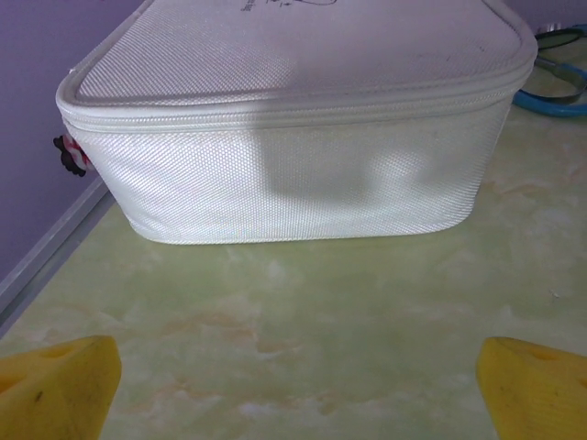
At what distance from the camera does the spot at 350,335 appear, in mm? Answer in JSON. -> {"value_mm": 169}
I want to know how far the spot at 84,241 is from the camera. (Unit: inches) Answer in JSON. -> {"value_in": 9.0}
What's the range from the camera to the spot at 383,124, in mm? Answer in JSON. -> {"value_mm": 148}
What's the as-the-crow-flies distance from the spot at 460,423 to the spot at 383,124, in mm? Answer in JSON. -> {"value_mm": 123}
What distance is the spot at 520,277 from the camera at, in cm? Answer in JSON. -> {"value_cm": 17.9}
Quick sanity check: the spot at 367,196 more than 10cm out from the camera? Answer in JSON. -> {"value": true}
